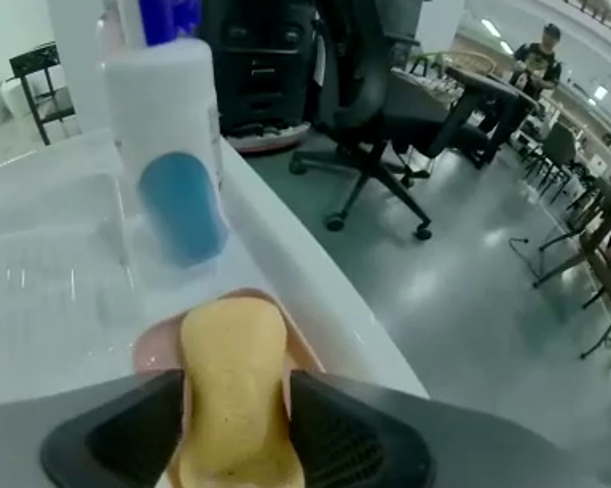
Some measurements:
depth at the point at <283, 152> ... 120.2 cm
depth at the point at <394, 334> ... 75.6 cm
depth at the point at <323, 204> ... 101.8 cm
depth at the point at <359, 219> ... 102.3 cm
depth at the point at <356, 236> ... 95.5 cm
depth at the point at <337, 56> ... 64.2 cm
